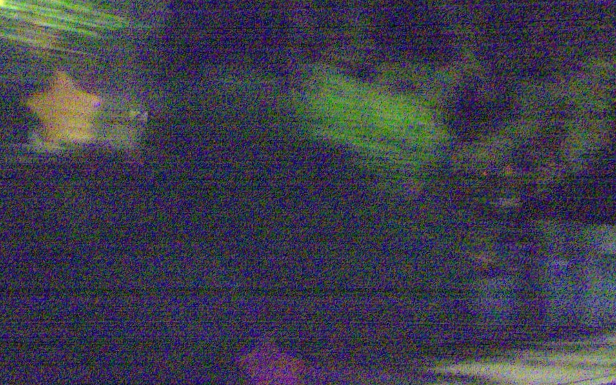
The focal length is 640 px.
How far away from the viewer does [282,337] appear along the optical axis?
277 inches

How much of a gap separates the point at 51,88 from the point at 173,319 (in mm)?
2492

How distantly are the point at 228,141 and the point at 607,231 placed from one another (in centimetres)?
772

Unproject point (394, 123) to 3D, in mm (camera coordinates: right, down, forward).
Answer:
(965, -767, 7791)

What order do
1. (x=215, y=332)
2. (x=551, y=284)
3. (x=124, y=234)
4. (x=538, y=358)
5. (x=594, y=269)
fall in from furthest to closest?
(x=594, y=269), (x=551, y=284), (x=538, y=358), (x=215, y=332), (x=124, y=234)

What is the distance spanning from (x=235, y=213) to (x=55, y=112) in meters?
2.15

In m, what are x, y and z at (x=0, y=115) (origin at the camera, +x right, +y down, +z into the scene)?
(-2.46, -0.60, 4.80)

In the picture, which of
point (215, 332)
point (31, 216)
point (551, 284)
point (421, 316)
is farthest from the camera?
point (551, 284)

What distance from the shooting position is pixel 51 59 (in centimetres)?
499

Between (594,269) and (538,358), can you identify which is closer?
(538,358)

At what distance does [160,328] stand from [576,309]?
7680 millimetres

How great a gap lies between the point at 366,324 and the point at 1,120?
16.0 feet

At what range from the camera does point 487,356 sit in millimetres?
7517

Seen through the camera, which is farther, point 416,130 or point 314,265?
point 416,130

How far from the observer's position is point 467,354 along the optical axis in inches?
297

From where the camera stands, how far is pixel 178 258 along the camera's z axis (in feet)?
20.4

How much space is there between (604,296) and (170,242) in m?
9.03

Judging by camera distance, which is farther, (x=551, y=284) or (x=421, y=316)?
(x=551, y=284)

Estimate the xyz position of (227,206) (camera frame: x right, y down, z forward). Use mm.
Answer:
(-838, 135, 6509)

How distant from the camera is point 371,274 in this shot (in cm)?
786

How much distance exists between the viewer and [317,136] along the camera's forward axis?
23.2 ft

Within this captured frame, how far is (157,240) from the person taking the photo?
599 cm

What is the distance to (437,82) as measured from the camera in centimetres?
977
